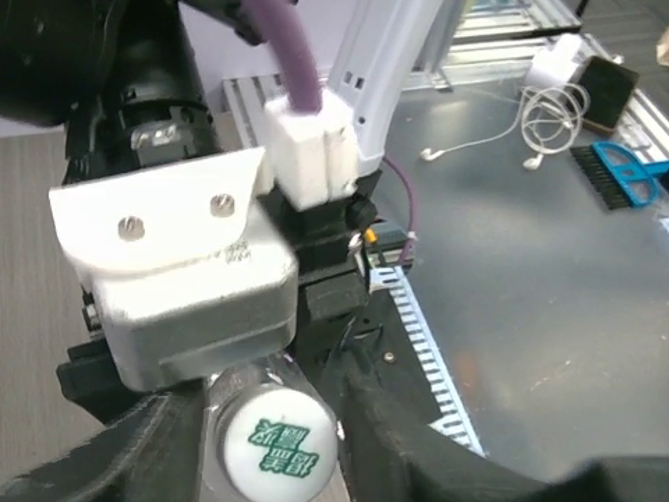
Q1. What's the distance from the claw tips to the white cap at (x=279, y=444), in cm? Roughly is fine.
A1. 2 cm

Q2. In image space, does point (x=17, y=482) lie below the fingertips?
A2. yes

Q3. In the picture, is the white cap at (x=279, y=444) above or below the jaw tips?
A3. below

